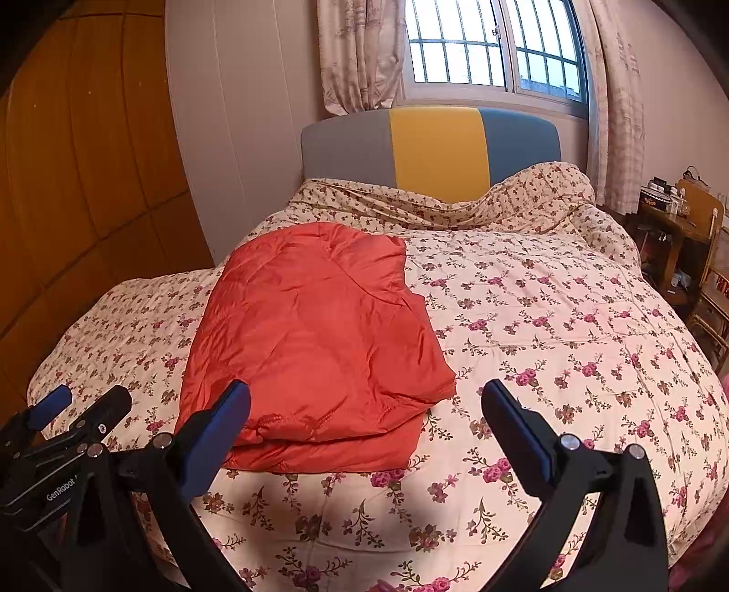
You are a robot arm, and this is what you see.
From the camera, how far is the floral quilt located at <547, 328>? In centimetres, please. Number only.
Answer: 34.5
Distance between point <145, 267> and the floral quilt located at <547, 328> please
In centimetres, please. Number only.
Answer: 171.2
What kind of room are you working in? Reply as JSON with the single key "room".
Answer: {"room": "bedroom"}
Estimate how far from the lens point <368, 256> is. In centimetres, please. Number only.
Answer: 32.8
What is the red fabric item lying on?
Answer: The red fabric item is lying on the bed, on top of the floral bedding.
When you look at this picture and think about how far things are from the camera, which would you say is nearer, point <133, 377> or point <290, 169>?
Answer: point <133, 377>
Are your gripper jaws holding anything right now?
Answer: No, they're empty.
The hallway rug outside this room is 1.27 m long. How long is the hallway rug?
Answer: The hallway rug is 1.27 m long.
